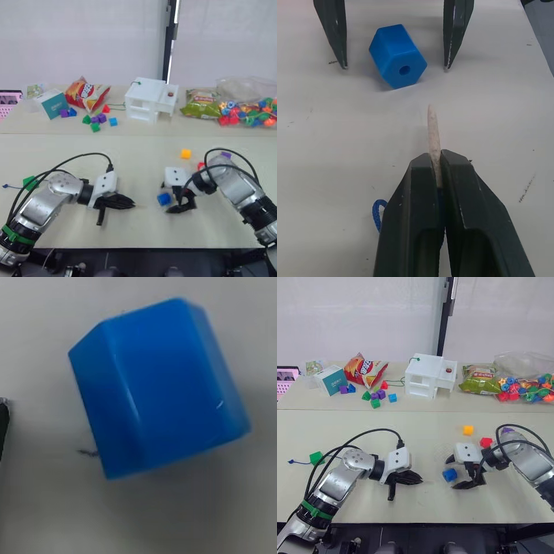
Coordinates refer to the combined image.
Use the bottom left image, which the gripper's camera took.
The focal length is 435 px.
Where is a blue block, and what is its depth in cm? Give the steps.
Location: (158, 386)
Edge pixels: (131, 312), (180, 460)
Span in the image = sqrt((180 - 131)^2 + (460 - 312)^2) = 156 px
True span ≈ 3.0 cm
Depth = focal length * true span / span in the image = 435 * 3.0 / 156 = 8.4 cm
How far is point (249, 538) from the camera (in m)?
0.094
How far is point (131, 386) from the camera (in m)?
0.081
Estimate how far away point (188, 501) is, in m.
0.096
